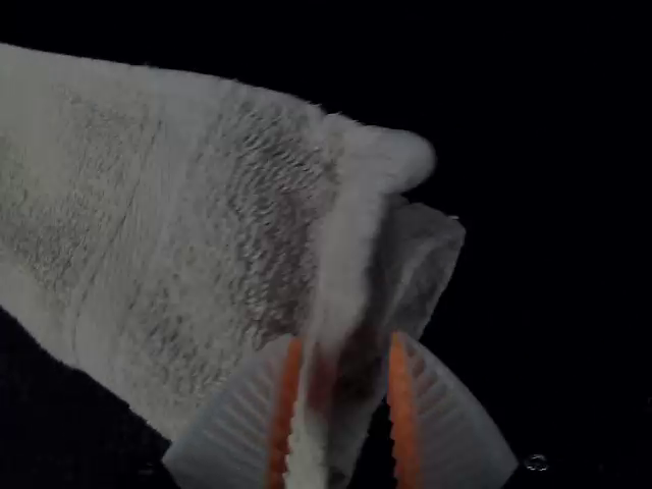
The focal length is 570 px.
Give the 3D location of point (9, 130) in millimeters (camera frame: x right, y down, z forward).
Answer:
(-127, -49, 180)

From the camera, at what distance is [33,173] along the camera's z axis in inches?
6.87

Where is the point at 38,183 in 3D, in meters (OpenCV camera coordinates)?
(-0.105, -0.025, 0.173)

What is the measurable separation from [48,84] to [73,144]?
31mm

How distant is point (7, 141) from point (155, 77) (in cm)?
7.8

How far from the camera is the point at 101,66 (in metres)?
0.163

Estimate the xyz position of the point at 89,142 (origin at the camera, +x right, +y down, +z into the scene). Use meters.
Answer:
(-0.081, -0.037, 0.167)

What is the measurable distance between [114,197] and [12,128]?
0.067m

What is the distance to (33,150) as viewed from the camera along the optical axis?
0.575 feet

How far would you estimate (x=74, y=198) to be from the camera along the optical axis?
0.549 ft

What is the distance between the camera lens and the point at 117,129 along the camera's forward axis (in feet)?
0.535

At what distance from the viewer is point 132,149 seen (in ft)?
0.526

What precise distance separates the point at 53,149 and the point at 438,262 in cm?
13.5

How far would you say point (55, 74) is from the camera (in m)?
0.171

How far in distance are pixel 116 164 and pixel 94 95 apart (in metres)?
0.028

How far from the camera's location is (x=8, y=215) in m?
0.176

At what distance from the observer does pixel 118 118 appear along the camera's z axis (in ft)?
0.534

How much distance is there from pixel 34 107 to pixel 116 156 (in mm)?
52
